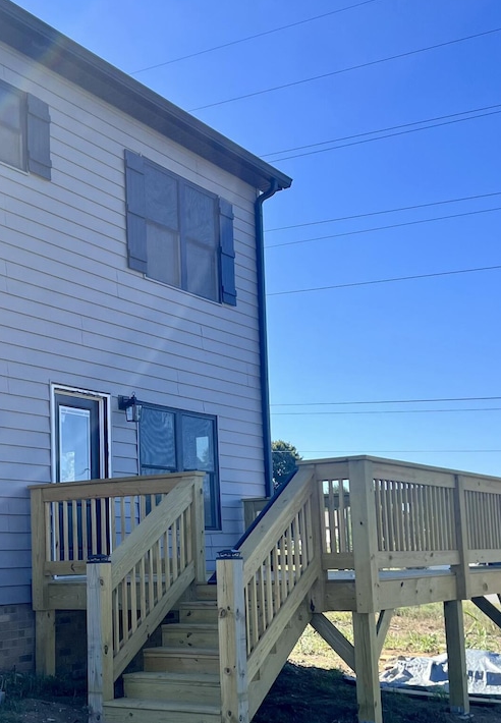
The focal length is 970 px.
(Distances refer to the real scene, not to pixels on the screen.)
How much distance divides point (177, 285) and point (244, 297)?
4.74 feet

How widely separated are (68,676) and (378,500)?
3118 millimetres

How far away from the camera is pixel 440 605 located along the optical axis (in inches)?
884

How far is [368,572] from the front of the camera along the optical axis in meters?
6.97

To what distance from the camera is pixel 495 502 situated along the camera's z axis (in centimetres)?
994

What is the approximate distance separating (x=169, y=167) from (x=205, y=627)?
19.0 feet

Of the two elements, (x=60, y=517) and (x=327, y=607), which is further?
(x=60, y=517)

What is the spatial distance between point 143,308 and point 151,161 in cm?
174

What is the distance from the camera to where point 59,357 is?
9072 millimetres

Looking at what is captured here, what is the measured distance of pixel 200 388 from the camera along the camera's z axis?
36.6 ft

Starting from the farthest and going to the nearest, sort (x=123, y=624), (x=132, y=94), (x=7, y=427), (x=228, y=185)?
1. (x=228, y=185)
2. (x=132, y=94)
3. (x=7, y=427)
4. (x=123, y=624)

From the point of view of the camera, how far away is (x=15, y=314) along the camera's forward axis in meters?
8.66

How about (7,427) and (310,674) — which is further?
(310,674)

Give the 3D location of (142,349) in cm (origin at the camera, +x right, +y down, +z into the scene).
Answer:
(-115, -13, 1025)

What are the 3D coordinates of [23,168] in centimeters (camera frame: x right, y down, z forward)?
(-212, -181, 901)

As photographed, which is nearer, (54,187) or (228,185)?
(54,187)

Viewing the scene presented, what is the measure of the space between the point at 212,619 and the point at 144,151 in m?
5.47

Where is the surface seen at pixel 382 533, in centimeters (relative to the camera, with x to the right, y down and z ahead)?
(99, 129, 732)

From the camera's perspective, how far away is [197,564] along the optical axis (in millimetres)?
7949

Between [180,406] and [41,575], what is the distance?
10.1ft

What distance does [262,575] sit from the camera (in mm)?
6531

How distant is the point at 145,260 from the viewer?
34.3ft

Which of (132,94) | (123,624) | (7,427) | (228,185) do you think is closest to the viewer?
(123,624)
